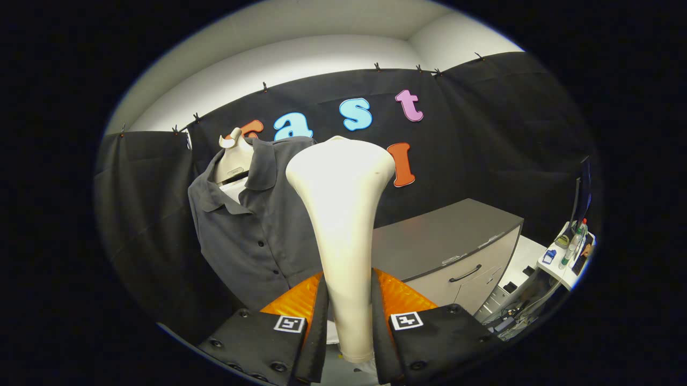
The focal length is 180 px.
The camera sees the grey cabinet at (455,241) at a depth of 0.479 metres.
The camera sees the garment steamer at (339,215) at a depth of 0.115 metres.
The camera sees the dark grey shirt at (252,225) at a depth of 0.444 metres.
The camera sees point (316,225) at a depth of 0.121 metres.
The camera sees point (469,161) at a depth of 1.211 metres.
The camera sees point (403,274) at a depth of 0.428 metres.
